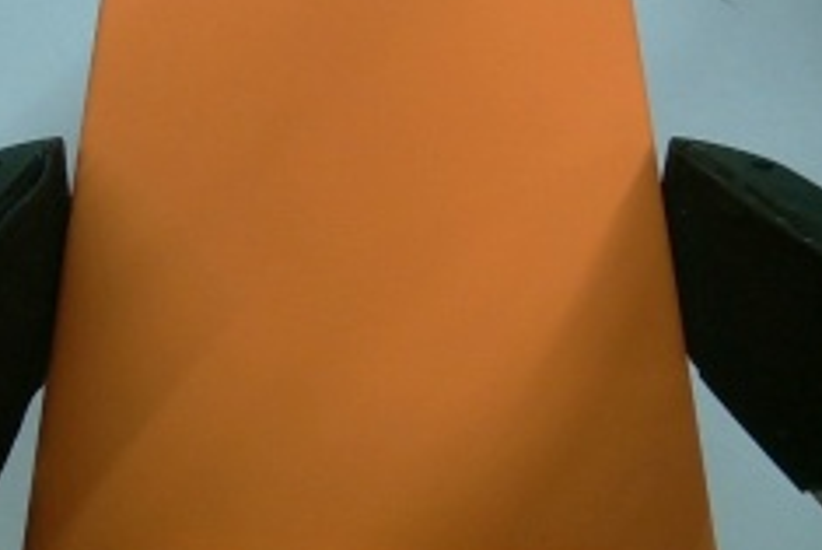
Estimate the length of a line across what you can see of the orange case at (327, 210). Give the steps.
Physical span ≈ 6.8 cm
Edge pixels: (75, 210), (659, 210)
Span in the image = 659 - 75 = 584 px
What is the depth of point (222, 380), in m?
0.080
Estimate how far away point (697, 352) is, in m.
0.086
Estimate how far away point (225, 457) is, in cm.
7.7
